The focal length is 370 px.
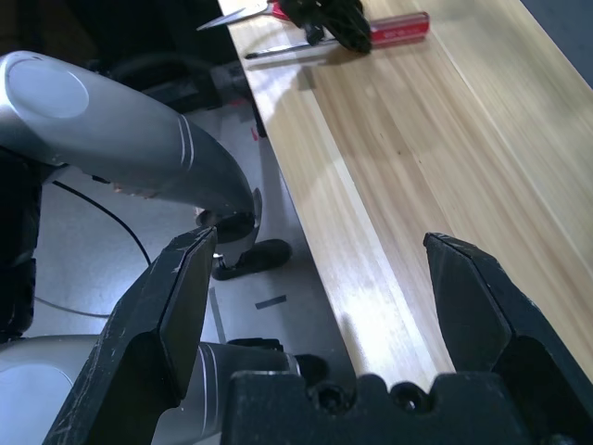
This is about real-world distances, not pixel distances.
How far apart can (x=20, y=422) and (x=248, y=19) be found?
384 millimetres

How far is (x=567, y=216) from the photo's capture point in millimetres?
283

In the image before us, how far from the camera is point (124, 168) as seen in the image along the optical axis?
340mm

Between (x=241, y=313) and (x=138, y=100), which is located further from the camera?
(x=241, y=313)

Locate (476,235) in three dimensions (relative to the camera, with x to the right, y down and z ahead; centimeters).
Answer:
(14.4, 0.9, 28.3)

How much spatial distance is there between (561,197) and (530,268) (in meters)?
0.07

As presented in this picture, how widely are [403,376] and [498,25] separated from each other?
0.34m

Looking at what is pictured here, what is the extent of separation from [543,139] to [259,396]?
1.141 ft

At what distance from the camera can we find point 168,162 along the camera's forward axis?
36.7 centimetres

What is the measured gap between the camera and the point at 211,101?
1023mm

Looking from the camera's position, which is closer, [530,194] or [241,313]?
[530,194]

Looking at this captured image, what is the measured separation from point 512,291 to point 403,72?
1.000ft

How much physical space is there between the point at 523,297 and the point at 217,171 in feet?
1.26

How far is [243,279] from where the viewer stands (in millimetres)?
884

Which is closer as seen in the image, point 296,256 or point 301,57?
point 301,57

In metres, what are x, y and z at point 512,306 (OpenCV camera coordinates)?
(0.051, 0.019, 0.083)

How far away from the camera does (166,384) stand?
9.5 cm

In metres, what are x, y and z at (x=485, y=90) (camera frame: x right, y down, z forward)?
(0.177, -0.121, 0.331)

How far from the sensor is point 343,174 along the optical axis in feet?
1.01

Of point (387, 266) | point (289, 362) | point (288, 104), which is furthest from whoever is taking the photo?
point (289, 362)

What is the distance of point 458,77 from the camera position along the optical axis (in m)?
0.34

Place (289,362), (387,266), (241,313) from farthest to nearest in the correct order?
1. (241,313)
2. (289,362)
3. (387,266)

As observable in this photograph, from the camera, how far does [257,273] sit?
88.7 centimetres
